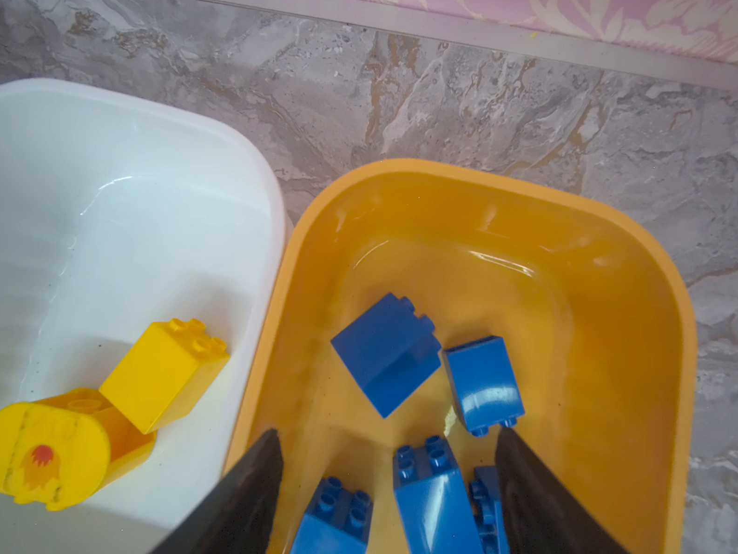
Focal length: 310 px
Measured from the camera, the white container is 7.6 in away.
The depth of the blue brick at <388, 347> is 5.9 in.
For the blue brick at <388, 347>, the width is 1.8 in.
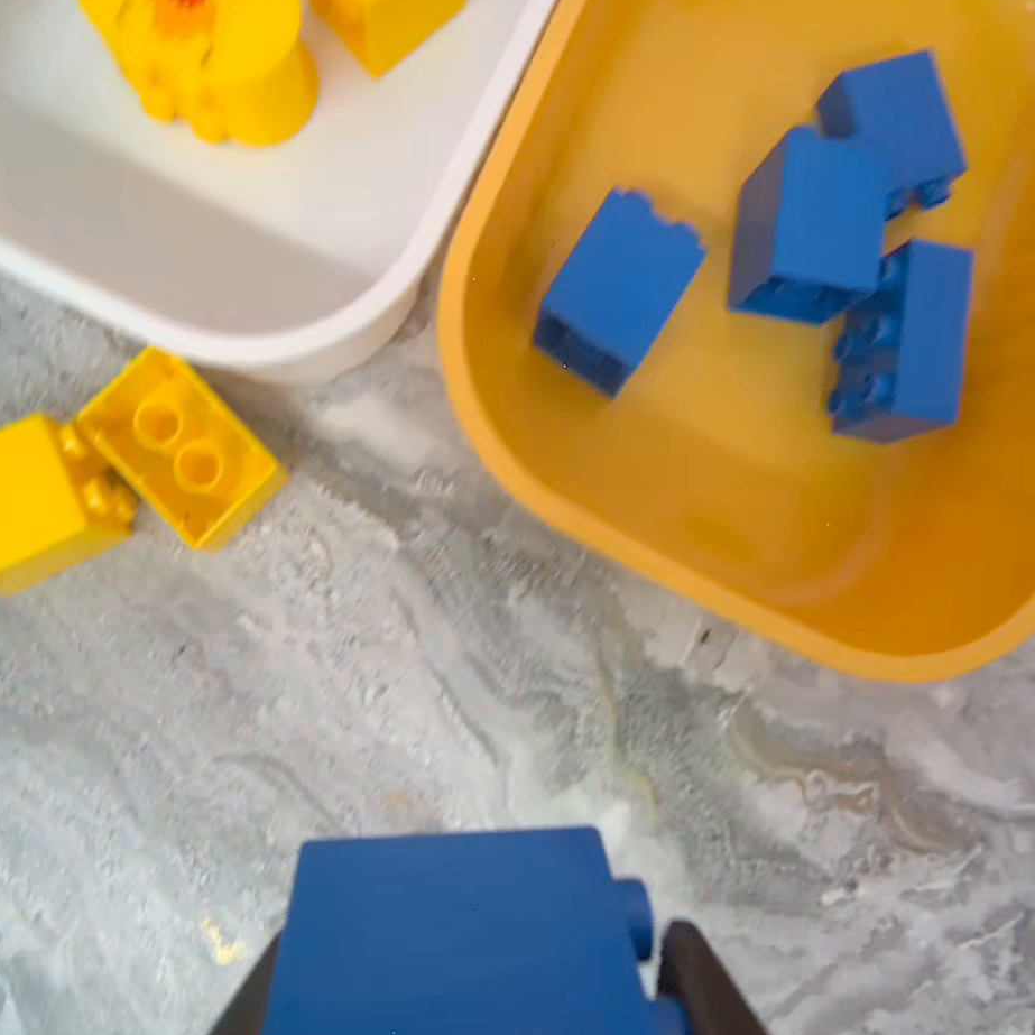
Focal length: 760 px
Measured from the camera, the blue brick at <631, 265> is 8.2 in away.
The depth of the yellow lego at <19, 504> is 7.7 in.
For the yellow brick at <168, 433>, the width is 1.3 in.
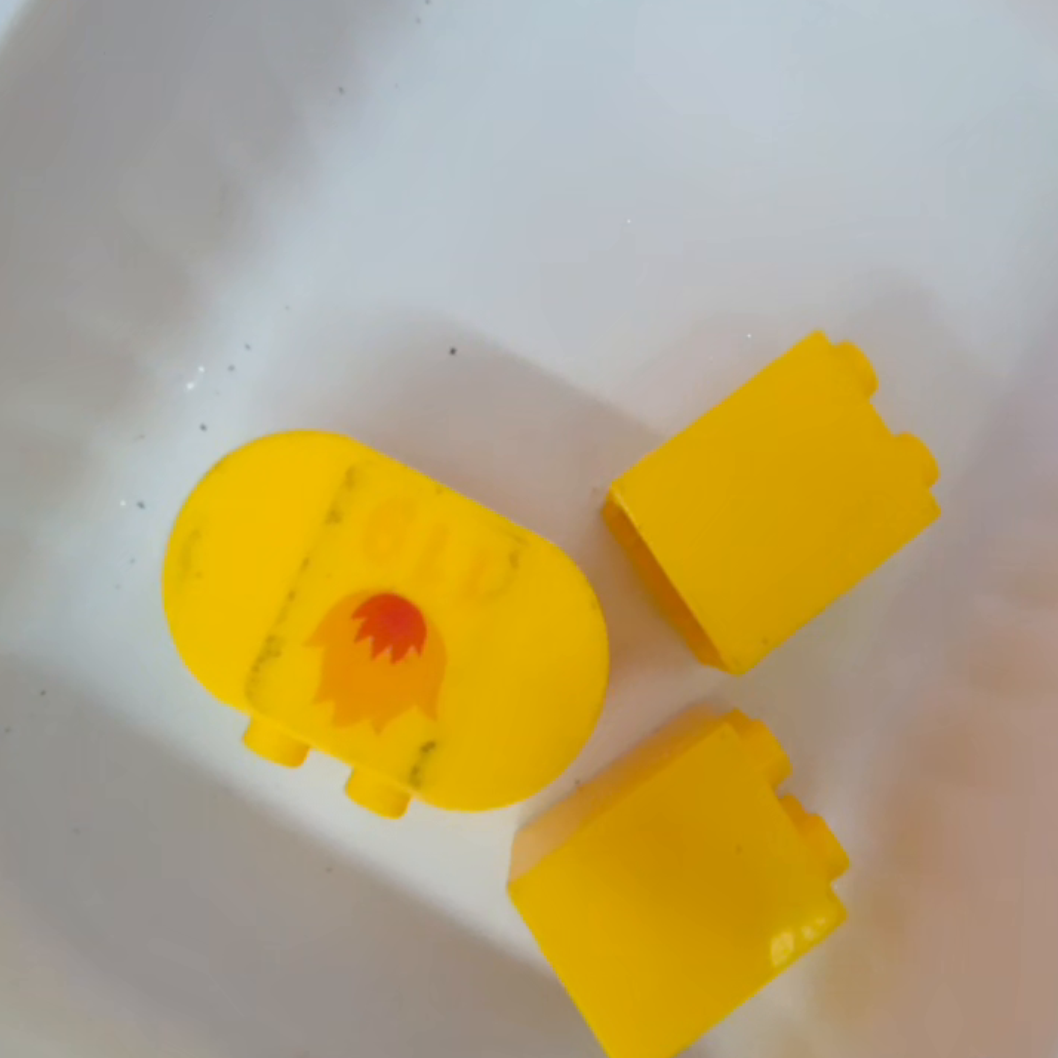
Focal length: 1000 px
Measured from the camera, the white container is 6.9 in away.
The depth of the yellow brick at <778, 498> is 5.7 in.
